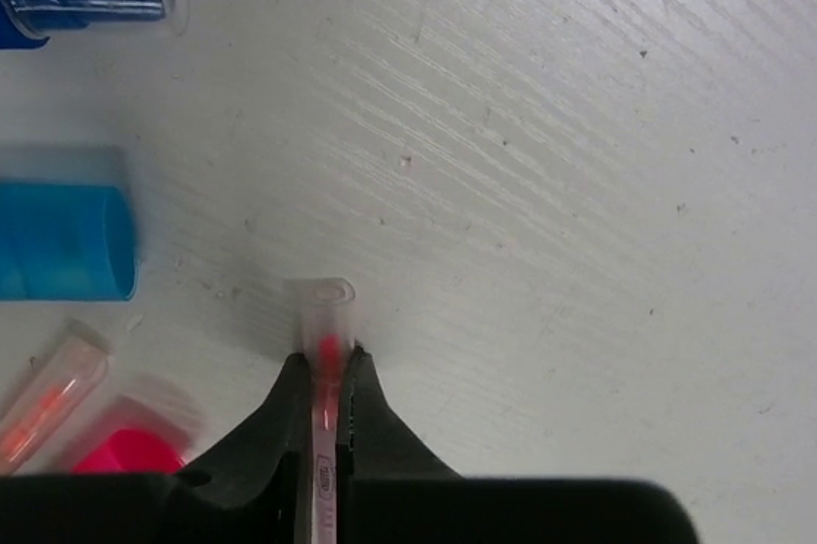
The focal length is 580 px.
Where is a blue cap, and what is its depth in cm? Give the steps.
Pixel: (21, 241)
Edges: (38, 184), (38, 299)
Size in pixels = 299 - 184 = 115 px
Physical size ≈ 2.4 cm
Depth = focal length · physical size / size in pixels = 580 · 2.4 / 115 = 12.1 cm
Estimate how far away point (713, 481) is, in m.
0.18
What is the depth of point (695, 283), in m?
0.14
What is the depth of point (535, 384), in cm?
15.6
